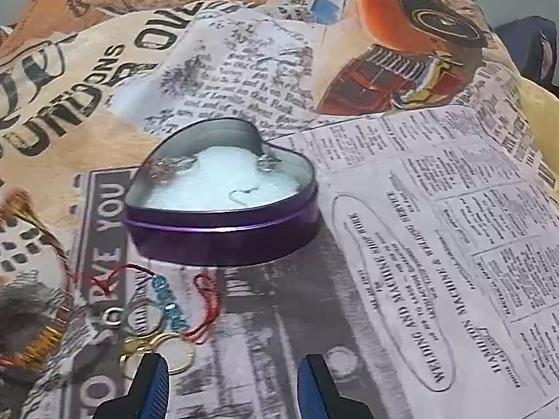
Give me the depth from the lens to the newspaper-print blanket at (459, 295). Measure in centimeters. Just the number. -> 18
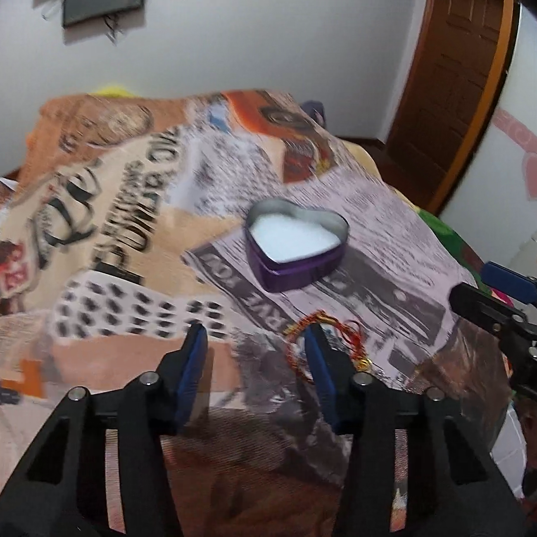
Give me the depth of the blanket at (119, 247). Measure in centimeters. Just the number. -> 18
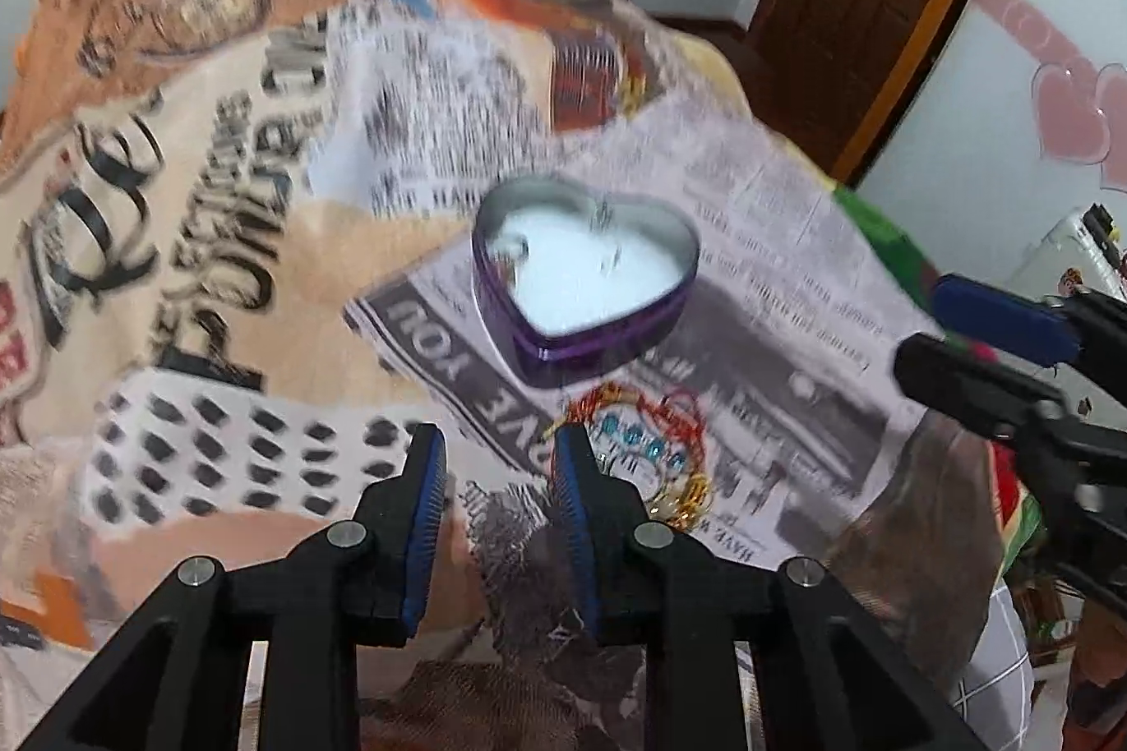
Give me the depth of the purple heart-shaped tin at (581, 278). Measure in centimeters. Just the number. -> 21
